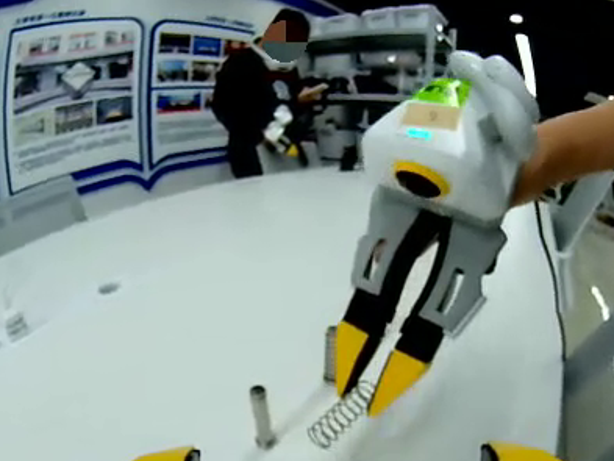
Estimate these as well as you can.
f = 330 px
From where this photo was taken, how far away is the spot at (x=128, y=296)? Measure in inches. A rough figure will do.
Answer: Approximately 17 inches.
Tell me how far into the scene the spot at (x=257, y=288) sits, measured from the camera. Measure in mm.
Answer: It's 457 millimetres away.
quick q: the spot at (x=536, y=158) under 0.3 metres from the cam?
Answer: Yes
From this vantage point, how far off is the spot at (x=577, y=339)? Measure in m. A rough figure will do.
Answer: Depth: 1.42 metres.
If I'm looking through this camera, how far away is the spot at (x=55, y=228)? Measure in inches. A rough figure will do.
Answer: The depth is 34 inches.
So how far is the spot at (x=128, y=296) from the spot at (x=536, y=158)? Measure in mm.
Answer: It's about 510 millimetres.
